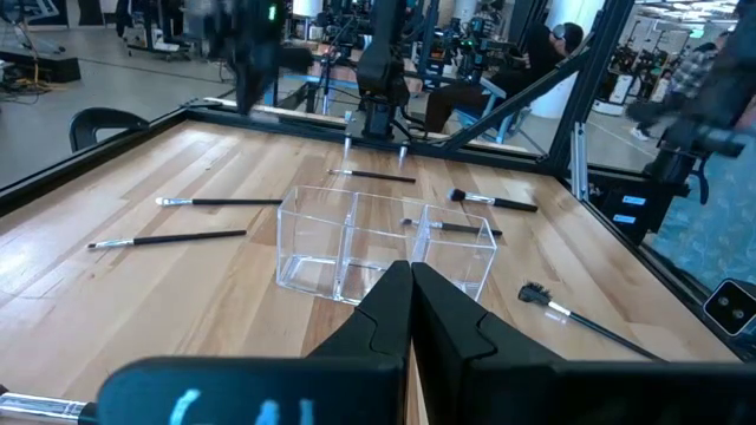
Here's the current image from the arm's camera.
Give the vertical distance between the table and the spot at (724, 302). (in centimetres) 3.2 cm.
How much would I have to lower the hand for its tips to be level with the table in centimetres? 16.6 cm.
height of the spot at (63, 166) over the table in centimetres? 1.7 cm.
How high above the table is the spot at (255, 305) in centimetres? 0.0 cm.
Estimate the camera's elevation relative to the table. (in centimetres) 23.2 cm.
